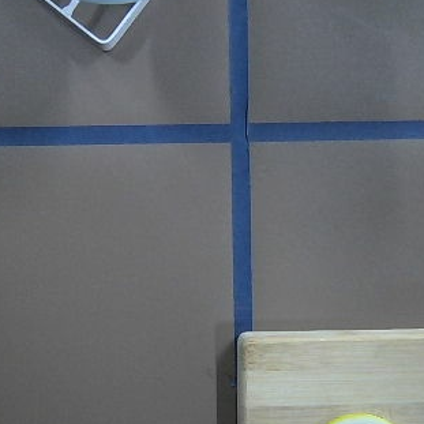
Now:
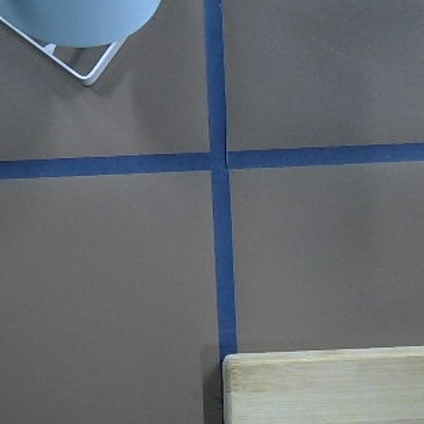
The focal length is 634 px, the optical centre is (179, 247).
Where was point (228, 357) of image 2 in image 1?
[243, 335]
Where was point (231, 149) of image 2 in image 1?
[252, 121]
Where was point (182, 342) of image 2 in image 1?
[196, 319]
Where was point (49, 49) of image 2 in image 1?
[69, 9]
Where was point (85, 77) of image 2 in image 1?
[103, 41]
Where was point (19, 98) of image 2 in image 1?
[35, 62]
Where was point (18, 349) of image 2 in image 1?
[28, 321]
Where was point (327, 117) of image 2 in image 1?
[352, 91]
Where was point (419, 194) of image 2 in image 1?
out of view
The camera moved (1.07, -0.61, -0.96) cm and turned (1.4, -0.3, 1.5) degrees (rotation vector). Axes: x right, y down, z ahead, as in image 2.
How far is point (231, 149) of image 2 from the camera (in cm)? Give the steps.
In image 1: (252, 121)
Lens distortion: small
With the camera's turn undone = (252, 121) rotated by (-1.4, 0.3, -1.5) degrees = (252, 135)
Disparity in x = 252 - 231 = 21 px
Pixels from centre = 252 - 179 = 73 px
Depth = (focal length · move right - pixels from centre · move ahead) / disparity = (634 · 1.07 - 73 · (-0.96)) / 21 = (678.38 - (-70.08)) / 21 = 748.46 / 21 = 35.6 cm
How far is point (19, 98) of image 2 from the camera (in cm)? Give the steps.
In image 1: (35, 62)
Lens distortion: small
With the camera's turn undone = (35, 62) rotated by (-1.4, 0.3, -1.5) degrees = (35, 83)
Disparity in x = 35 - 19 = 16 px
Pixels from centre = 35 - 179 = -144 px
Depth = (focal length · move right - pixels from centre · move ahead) / disparity = (634 · 1.07 - (-144) · (-0.96)) / 16 = (678.38 - 138.24) / 16 = 540.14 / 16 = 33.8 cm
